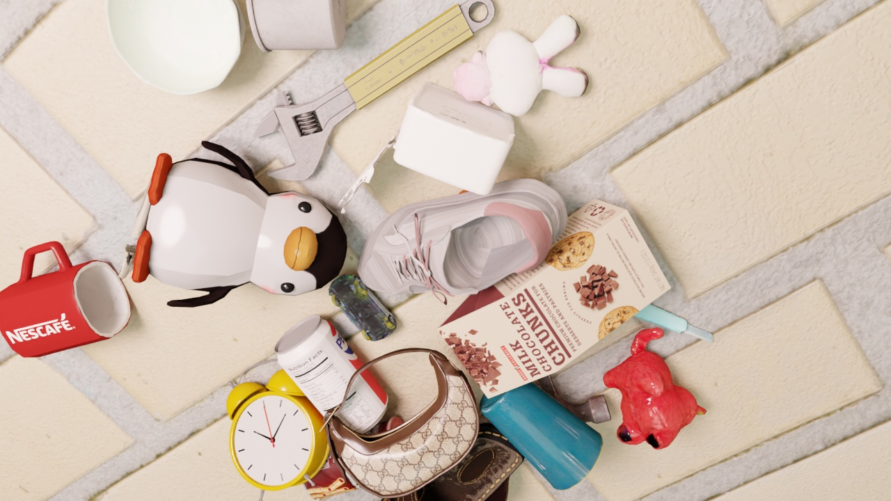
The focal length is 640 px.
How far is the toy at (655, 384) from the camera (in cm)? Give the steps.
Edges: (635, 335), (685, 426)
True size ≈ 11.6 cm
Apparent size = √((685 - 635)² + (426 - 335)²) = 104 px
Depth = focal length × true size / apparent size = 640 × 11.6 / 104 = 71.4 cm
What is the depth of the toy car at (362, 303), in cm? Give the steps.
Edges: (335, 278), (388, 335)
True size ≈ 8.6 cm
Apparent size = √((388 - 335)² + (335 - 278)²) = 78 px
Depth = focal length × true size / apparent size = 640 × 8.6 / 78 = 70.6 cm
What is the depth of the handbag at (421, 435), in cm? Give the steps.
Edges: (337, 463), (464, 375)
True size ≈ 16.6 cm
Apparent size = √((464 - 337)² + (463 - 375)²) = 155 px
Depth = focal length × true size / apparent size = 640 × 16.6 / 155 = 68.5 cm
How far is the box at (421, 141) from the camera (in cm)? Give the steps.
Edges: (434, 84), (343, 212)
True size ≈ 14.5 cm
Apparent size = √((434 - 343)² + (212 - 84)²) = 157 px
Depth = focal length × true size / apparent size = 640 × 14.5 / 157 = 59.1 cm
